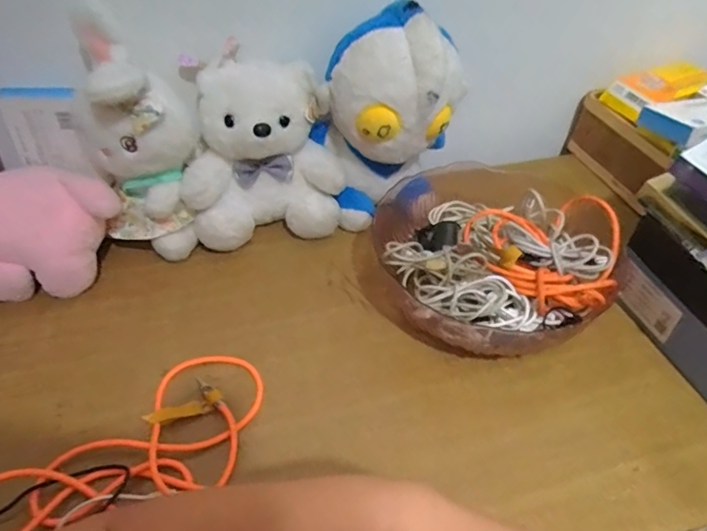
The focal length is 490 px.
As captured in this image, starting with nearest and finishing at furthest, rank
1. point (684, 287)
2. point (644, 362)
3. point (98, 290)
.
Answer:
1. point (644, 362)
2. point (98, 290)
3. point (684, 287)

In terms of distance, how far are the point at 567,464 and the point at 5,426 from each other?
0.501 metres

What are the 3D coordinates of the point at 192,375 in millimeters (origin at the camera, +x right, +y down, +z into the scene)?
(-156, 107, 470)

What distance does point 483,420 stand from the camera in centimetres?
45.0

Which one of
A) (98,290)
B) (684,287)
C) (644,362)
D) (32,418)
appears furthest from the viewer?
(684,287)

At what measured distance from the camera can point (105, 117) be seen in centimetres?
45.0

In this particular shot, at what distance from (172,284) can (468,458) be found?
0.368 m

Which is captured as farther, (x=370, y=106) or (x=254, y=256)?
(x=254, y=256)

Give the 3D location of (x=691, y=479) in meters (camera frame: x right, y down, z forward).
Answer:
(0.285, 0.181, 0.410)

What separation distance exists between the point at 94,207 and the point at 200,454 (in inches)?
10.42

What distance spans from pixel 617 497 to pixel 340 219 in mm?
395

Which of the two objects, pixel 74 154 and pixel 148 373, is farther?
pixel 74 154

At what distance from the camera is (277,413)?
0.451m

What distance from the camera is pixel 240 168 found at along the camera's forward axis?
1.766 ft

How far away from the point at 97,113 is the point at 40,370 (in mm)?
259

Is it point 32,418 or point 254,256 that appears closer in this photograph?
point 32,418

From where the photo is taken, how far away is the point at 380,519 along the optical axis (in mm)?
235

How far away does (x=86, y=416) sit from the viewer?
0.448 metres

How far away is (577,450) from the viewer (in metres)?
0.431

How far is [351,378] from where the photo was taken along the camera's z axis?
480 millimetres

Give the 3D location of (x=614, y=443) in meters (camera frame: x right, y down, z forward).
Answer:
(0.234, 0.160, 0.436)

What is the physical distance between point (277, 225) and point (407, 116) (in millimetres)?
222

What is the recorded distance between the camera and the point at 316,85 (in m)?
0.521
